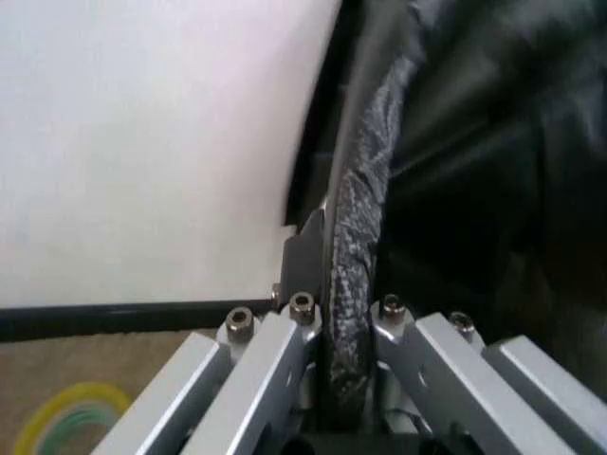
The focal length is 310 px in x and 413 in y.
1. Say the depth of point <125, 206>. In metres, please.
roughly 0.355 m
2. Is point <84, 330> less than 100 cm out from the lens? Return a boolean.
true
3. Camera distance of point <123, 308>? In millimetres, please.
roughly 444 mm
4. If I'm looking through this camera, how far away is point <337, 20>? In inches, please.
roughly 11.6 in
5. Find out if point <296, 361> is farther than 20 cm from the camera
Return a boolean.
false
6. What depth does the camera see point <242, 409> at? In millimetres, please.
roughly 63 mm
